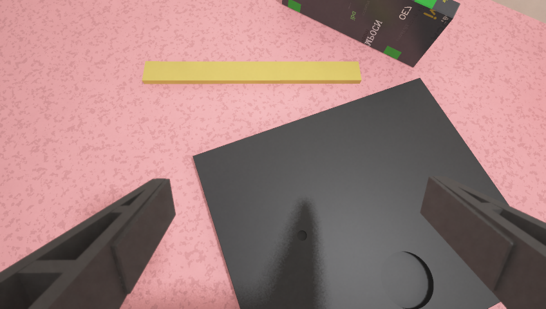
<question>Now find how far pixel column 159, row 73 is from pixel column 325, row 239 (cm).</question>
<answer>Approx. 20.0 centimeters.</answer>
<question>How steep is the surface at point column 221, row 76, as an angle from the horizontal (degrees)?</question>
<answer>Approx. 0°.</answer>
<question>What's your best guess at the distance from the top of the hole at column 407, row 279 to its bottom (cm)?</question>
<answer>Approx. 0.5 centimeters.</answer>
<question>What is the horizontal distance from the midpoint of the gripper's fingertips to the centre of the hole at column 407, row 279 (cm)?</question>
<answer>Approx. 9.4 centimeters.</answer>
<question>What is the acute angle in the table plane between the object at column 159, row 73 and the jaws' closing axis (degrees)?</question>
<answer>Approx. 1°.</answer>
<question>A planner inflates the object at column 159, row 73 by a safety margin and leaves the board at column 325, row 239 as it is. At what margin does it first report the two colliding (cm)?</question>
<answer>Approx. 1.8 centimeters.</answer>
